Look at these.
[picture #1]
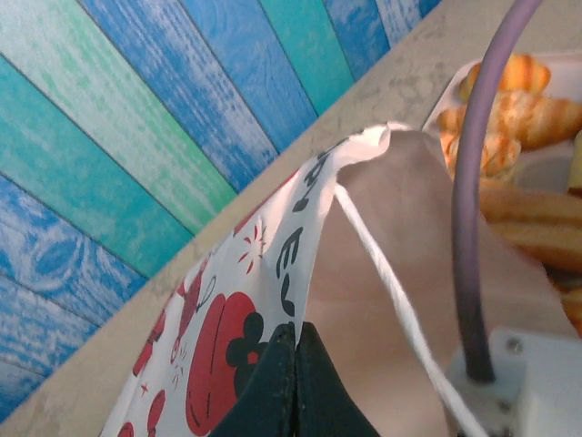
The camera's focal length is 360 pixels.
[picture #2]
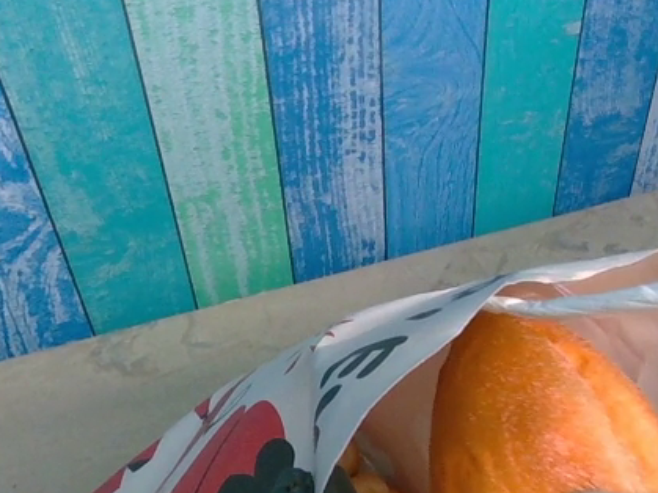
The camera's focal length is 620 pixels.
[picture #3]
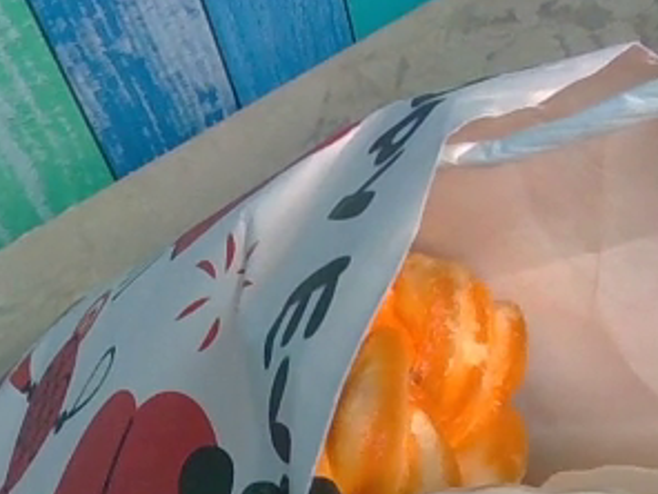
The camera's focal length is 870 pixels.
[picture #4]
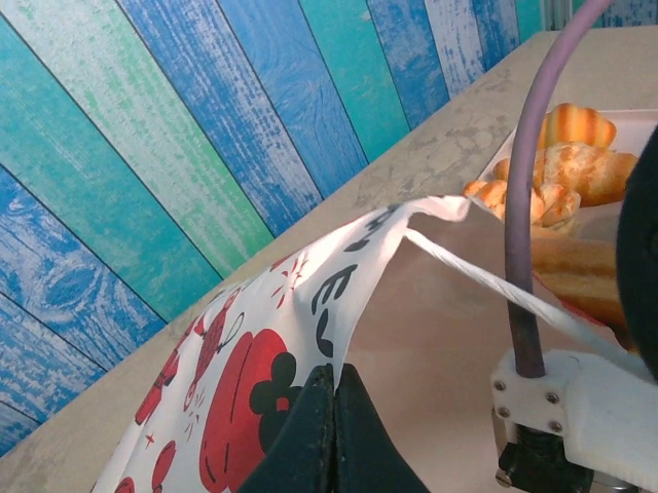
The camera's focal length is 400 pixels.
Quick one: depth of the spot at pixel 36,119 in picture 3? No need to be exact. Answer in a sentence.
The spot at pixel 36,119 in picture 3 appears at a camera distance of 50cm.
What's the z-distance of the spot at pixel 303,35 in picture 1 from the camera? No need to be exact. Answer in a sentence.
Seen from the camera, the spot at pixel 303,35 in picture 1 lies at a depth of 53cm.
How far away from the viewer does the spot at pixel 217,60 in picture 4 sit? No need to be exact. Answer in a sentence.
As far as I can tell, the spot at pixel 217,60 in picture 4 is 47cm from the camera.
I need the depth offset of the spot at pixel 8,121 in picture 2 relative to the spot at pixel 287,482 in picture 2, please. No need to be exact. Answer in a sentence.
Compared with the spot at pixel 287,482 in picture 2, the spot at pixel 8,121 in picture 2 is farther from the lens by 36cm.
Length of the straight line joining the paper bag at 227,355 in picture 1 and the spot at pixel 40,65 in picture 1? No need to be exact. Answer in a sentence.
Measured in 3D, the distance from the paper bag at 227,355 in picture 1 to the spot at pixel 40,65 in picture 1 is 41cm.
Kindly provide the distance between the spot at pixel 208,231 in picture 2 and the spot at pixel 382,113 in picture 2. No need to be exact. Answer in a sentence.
The 3D distance between the spot at pixel 208,231 in picture 2 and the spot at pixel 382,113 in picture 2 comes to 18cm.
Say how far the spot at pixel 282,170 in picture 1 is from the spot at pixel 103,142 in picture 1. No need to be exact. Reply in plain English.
Straight-line distance, the spot at pixel 282,170 in picture 1 to the spot at pixel 103,142 in picture 1: 24cm.
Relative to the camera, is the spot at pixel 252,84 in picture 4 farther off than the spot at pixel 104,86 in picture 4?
yes
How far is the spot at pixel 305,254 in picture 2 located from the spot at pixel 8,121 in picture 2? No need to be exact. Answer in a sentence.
The direct distance between the spot at pixel 305,254 in picture 2 and the spot at pixel 8,121 in picture 2 works out to 27cm.
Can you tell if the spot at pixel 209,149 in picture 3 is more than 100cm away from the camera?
no
